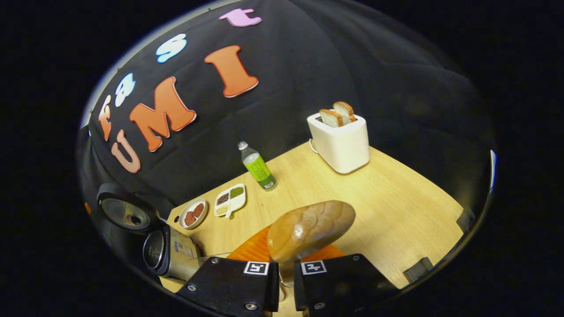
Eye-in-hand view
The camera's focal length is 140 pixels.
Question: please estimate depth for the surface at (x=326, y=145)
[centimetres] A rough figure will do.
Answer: 40

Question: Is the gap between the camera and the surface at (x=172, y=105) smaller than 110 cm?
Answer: yep

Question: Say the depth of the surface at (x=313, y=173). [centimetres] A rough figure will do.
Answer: 49

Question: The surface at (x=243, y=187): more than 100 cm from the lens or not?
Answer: nope

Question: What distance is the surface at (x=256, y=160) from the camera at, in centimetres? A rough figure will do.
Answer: 45

